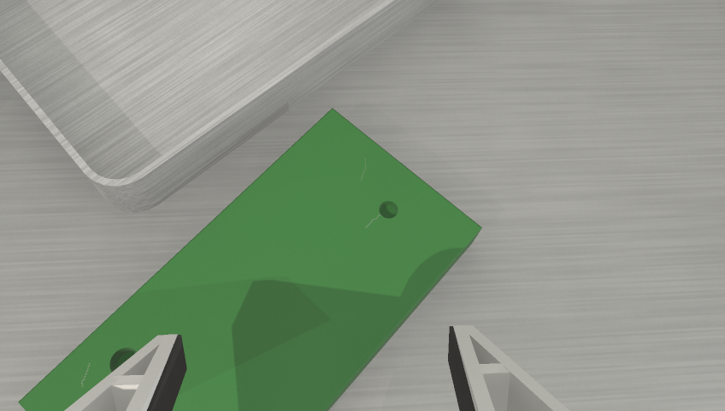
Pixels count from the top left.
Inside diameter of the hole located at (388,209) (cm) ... 0.6
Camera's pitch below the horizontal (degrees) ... 67
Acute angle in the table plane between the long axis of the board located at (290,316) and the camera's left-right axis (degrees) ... 49
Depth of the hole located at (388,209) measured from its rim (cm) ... 0.3
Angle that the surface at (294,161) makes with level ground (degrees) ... 0
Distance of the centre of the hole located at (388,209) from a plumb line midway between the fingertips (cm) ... 5.2
